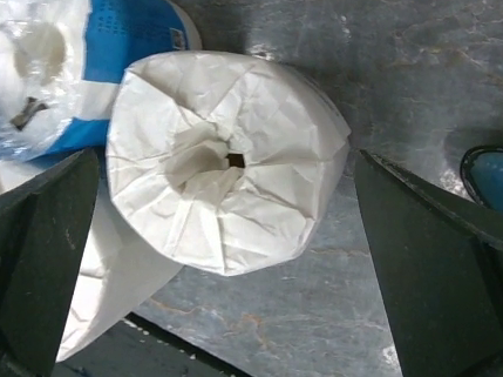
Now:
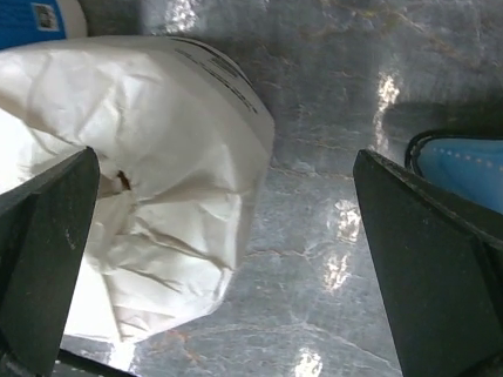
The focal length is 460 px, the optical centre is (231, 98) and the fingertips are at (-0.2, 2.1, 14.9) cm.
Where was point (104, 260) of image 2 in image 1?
[219, 207]
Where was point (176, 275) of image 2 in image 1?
[272, 220]
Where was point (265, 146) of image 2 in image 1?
[344, 140]
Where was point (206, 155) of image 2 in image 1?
[301, 133]
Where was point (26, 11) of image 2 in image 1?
[167, 32]
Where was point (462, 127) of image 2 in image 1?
out of view
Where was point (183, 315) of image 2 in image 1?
[274, 254]
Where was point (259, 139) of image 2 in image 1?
[339, 133]
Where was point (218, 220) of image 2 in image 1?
[307, 181]
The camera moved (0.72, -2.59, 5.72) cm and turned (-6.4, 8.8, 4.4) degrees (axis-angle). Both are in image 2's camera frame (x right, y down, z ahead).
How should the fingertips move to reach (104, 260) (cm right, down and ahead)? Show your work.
In image 1: (219, 207)
Lens distortion: small
Without the rotation = (219, 207) rotated by (6.4, -8.8, -4.4) degrees = (155, 158)
Parallax in y = 158 − 260 = -102 px
Pixels from centre = 158 − 98 = 60 px
Depth = (focal length × move down − pixels from centre × move ahead) ÷ parallax = (460 × (-2.59) − 60 × 5.72) ÷ (-102) = (-1191.4 − 343.2) ÷ (-102) = -1534.6 ÷ (-102) = 15.0 cm
Right of the camera = (x − centre x) × depth ÷ focal length = (104 − 231) × 15.0 ÷ 460 = -4.1 cm
Down from the camera = (y − centre y) × depth ÷ focal length = (260 − 98) × 15.0 ÷ 460 = 5.3 cm
Offset = (right, down, depth) − fingertips = (-4.1, 5.3, 15.0) − (-0.2, 2.1, 14.9) = (-3.9, 3.2, 0.1) cm
Would closing now pinch that exact spot? no
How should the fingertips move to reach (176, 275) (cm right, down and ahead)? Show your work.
In image 1: (272, 220)
Lens distortion: small
Without the rotation = (272, 220) rotated by (6.4, -8.8, -4.4) degrees = (208, 165)
Parallax in y = 165 − 275 = -110 px
Pixels from centre = 165 − 98 = 67 px
Depth = (focal length × move down − pixels from centre × move ahead) ÷ parallax = (460 × (-2.59) − 67 × 5.72) ÷ (-110) = (-1191.4 − 383.24) ÷ (-110) = -1574.64 ÷ (-110) = 14.3 cm
Right of the camera = (x − centre x) × depth ÷ focal length = (176 − 231) × 14.3 ÷ 460 = -1.7 cm
Down from the camera = (y − centre y) × depth ÷ focal length = (275 − 98) × 14.3 ÷ 460 = 5.5 cm
Offset = (right, down, depth) − fingertips = (-1.7, 5.5, 14.3) − (-0.2, 2.1, 14.9) = (-1.5, 3.4, -0.6) cm
Would closing now pinch that exact spot? maybe
